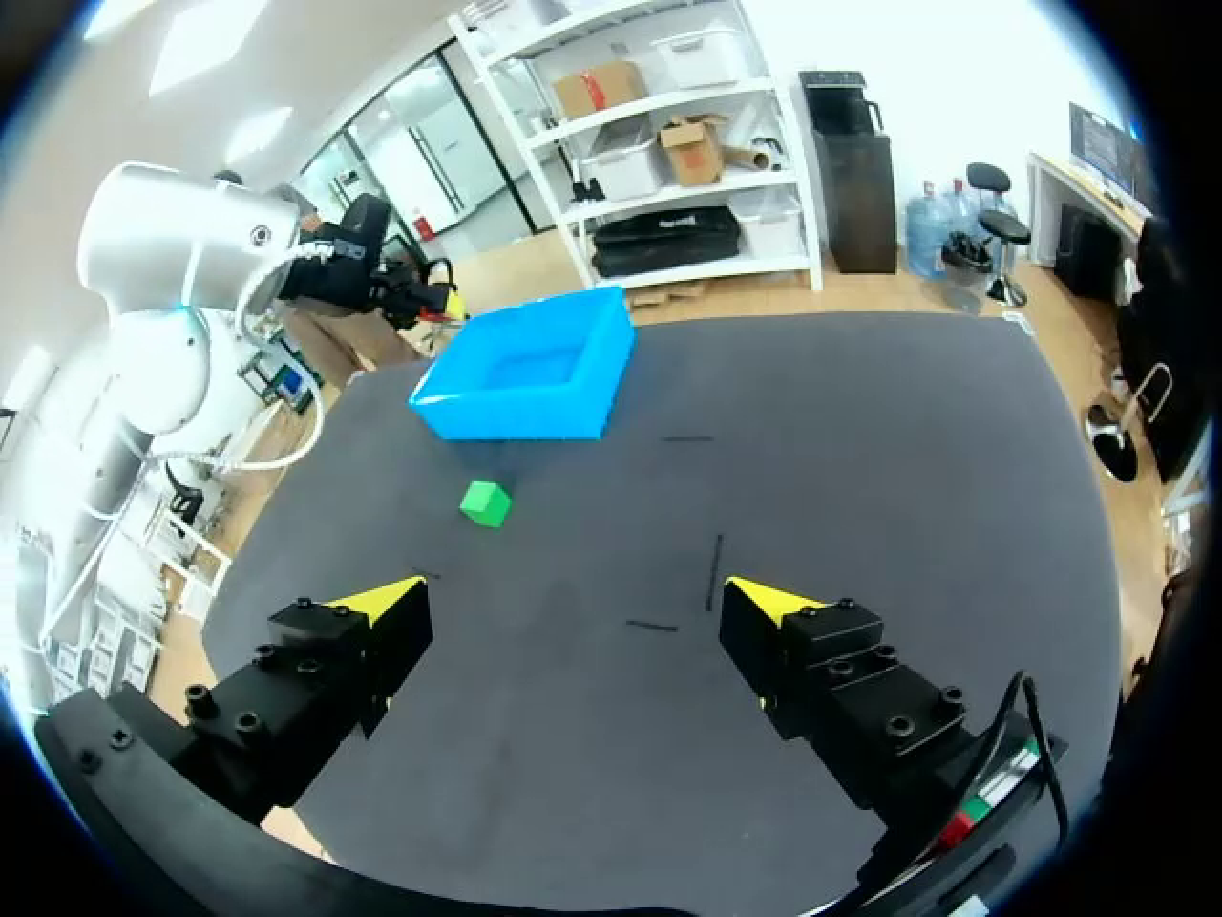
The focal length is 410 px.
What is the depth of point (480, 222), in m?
3.48
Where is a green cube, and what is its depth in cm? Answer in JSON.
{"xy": [487, 501], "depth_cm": 34.8}
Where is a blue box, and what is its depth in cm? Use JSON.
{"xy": [526, 365], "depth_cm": 51.9}
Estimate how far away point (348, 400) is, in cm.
73.3
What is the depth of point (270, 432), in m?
2.40
